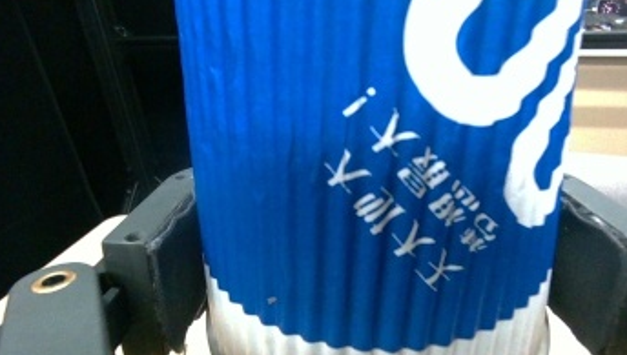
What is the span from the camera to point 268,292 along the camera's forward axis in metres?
0.064

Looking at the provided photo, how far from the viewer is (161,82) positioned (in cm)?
130.3

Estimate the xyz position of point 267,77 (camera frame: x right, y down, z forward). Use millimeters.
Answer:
(-6, -13, 50)

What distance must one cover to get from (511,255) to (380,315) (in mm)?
22

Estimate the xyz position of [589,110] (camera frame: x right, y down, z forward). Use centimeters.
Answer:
(95.0, -23.2, 129.9)

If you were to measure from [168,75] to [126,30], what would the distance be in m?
0.181

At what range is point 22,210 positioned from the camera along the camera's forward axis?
1127 mm

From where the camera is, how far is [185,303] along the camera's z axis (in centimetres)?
7.7

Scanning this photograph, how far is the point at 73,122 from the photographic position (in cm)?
123.5

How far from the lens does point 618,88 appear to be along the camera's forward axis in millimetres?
1241

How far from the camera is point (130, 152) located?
138.3cm

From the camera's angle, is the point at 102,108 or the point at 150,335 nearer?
the point at 150,335

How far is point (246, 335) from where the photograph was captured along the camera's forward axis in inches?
2.74

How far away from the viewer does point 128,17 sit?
1224 mm

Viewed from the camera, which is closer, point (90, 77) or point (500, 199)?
point (500, 199)

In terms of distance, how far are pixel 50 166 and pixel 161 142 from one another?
1.107ft

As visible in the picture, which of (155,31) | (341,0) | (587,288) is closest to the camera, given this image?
(341,0)

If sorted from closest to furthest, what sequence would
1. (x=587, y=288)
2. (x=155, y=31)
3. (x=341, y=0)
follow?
(x=341, y=0) < (x=587, y=288) < (x=155, y=31)

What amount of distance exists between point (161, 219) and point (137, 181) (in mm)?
1497

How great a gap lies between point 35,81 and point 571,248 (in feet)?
4.427

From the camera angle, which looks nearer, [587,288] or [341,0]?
[341,0]

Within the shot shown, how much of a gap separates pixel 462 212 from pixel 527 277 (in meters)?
0.019

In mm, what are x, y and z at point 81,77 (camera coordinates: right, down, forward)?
(-708, -307, 1233)
